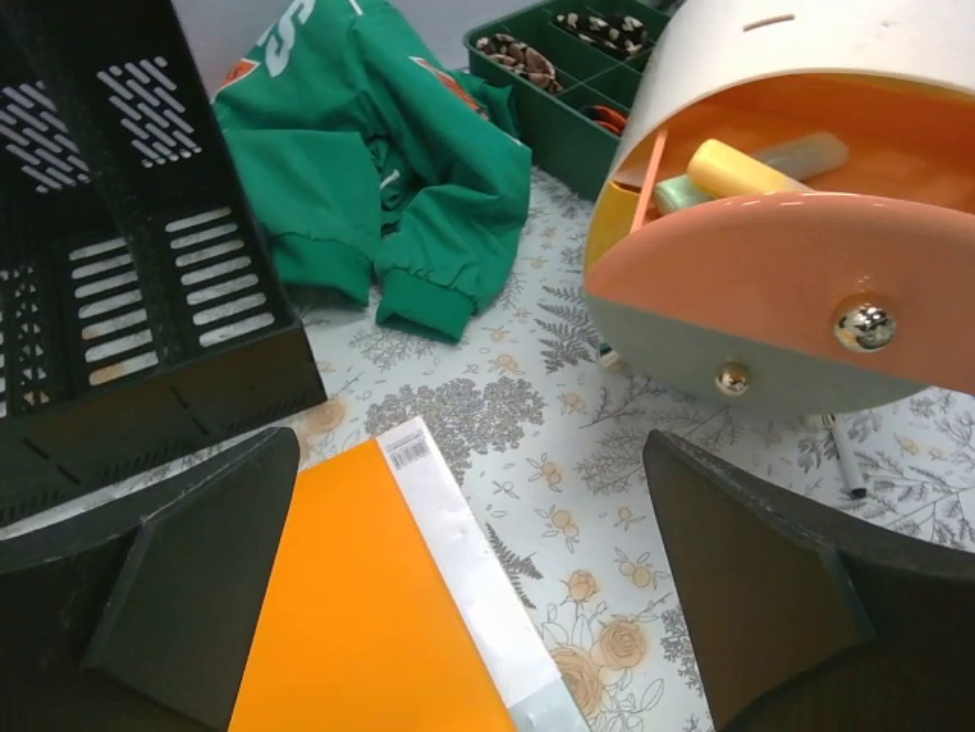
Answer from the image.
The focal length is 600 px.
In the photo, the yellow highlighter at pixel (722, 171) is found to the right of the gripper.
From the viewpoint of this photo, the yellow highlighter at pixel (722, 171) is twenty-seven centimetres away.
